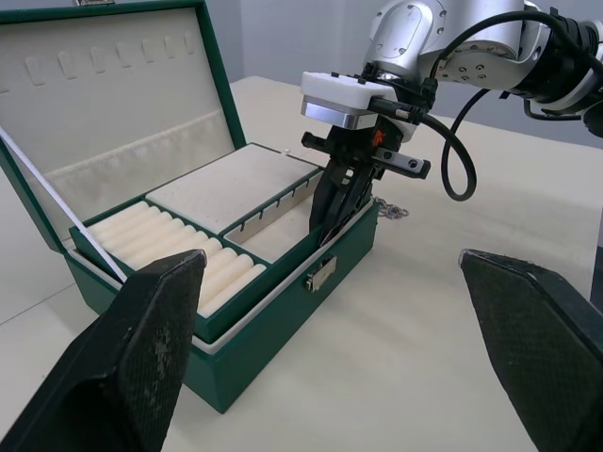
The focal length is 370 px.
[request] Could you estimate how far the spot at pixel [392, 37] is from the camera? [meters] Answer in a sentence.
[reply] The spot at pixel [392, 37] is at a depth of 0.269 metres.
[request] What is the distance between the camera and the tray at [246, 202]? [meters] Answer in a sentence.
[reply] The tray at [246, 202] has a depth from the camera of 0.321 metres.
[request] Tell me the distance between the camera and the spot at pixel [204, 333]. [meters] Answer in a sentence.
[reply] The spot at pixel [204, 333] appears at a camera distance of 0.220 metres.
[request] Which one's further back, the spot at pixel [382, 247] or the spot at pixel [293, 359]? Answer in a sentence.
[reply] From the camera's viewpoint, the farther of the spot at pixel [382, 247] and the spot at pixel [293, 359] is the spot at pixel [382, 247].
